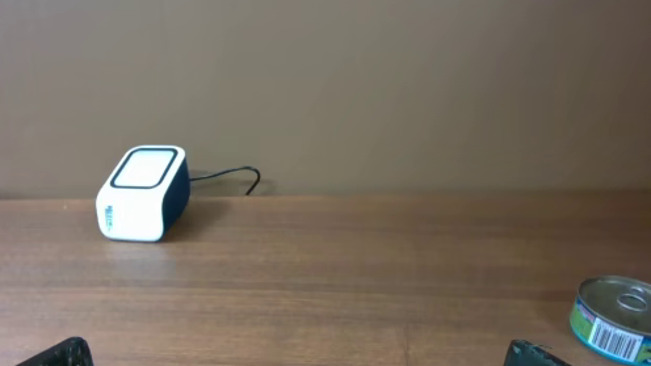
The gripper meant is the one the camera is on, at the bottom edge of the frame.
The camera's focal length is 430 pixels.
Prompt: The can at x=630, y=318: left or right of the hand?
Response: Right

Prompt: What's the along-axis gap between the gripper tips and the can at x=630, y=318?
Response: 19.3 centimetres

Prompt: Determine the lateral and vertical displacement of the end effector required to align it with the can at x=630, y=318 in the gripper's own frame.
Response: Right by 25.9 centimetres; down by 14.8 centimetres

